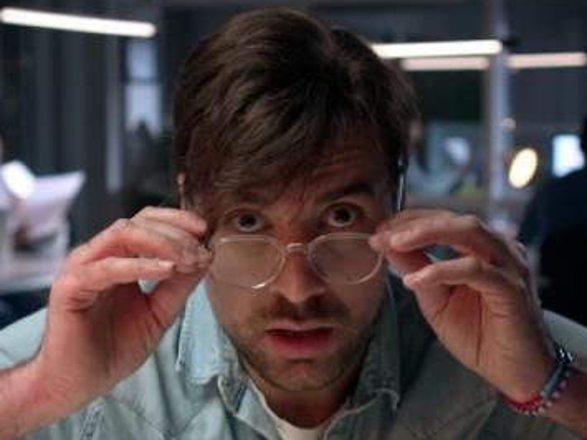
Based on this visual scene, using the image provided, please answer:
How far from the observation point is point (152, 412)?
174cm

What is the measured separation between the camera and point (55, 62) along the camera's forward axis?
8.10 meters

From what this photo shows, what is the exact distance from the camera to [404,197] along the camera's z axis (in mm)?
1843

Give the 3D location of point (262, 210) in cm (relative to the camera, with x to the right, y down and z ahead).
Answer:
(-4, -1, 167)

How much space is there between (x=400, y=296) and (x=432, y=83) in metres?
6.50

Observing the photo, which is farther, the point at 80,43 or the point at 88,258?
the point at 80,43

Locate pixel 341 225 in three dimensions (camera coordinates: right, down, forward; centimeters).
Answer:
(6, 1, 167)

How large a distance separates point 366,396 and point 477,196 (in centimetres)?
612

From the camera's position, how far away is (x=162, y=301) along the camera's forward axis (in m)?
1.59

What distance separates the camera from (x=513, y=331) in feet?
5.03

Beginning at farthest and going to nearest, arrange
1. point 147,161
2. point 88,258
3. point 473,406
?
point 147,161 → point 473,406 → point 88,258

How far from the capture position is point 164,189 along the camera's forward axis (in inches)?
292

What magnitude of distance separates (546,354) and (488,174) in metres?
6.52

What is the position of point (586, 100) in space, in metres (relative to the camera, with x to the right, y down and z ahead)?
(1.67, -0.68, 8.20)

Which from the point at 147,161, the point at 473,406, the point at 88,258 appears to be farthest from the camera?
the point at 147,161

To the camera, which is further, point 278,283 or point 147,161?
point 147,161

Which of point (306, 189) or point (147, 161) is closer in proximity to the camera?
point (306, 189)

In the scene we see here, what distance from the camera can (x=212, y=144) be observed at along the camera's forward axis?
171 cm

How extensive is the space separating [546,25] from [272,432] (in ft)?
22.7

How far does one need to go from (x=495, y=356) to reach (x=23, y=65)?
6.64 m

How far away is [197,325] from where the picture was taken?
1787mm

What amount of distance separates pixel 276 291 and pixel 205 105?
10.5 inches

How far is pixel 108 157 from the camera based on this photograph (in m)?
8.23
